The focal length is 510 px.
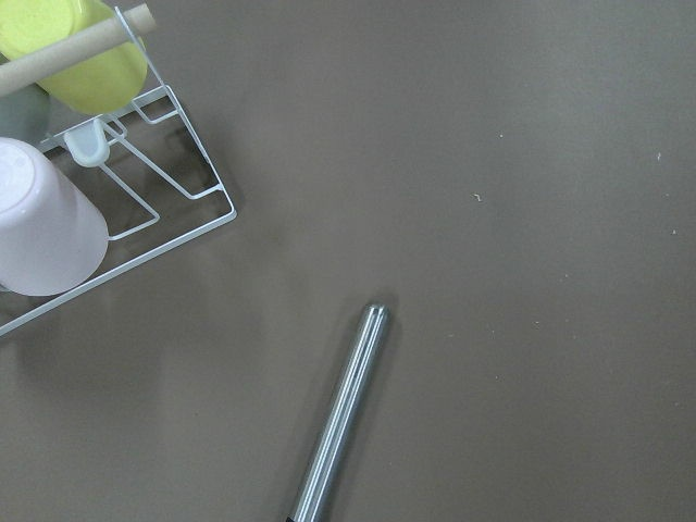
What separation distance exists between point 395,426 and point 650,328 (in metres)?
0.235

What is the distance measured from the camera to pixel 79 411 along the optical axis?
0.391 m

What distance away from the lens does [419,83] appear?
0.465 metres

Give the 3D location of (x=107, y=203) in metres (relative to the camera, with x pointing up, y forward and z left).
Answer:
(0.051, 0.426, 0.203)

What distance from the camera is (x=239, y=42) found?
46.3 cm

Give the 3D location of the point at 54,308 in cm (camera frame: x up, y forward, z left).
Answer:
(-3.6, 40.6, 23.6)

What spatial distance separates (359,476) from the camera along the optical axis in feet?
1.291

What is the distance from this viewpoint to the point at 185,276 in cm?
41.7

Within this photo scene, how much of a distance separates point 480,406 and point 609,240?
0.187m

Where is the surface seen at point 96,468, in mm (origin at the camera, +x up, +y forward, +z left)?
(-155, 384, 192)

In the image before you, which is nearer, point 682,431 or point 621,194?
point 682,431

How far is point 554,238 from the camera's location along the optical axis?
1.452 ft

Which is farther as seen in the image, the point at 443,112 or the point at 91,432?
the point at 443,112

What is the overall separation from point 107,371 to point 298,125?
0.259 meters

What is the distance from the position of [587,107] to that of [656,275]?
0.543ft

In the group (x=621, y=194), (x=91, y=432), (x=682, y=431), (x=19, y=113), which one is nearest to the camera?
(x=19, y=113)

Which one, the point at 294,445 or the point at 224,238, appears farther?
the point at 224,238

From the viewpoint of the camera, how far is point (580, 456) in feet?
1.333

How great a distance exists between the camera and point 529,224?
44.4cm

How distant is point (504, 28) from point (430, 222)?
20.8 cm

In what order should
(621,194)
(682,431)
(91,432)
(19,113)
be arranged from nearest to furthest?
(19,113)
(91,432)
(682,431)
(621,194)

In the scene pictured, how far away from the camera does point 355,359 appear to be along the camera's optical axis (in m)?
0.397

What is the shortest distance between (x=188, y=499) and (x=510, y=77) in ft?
1.491
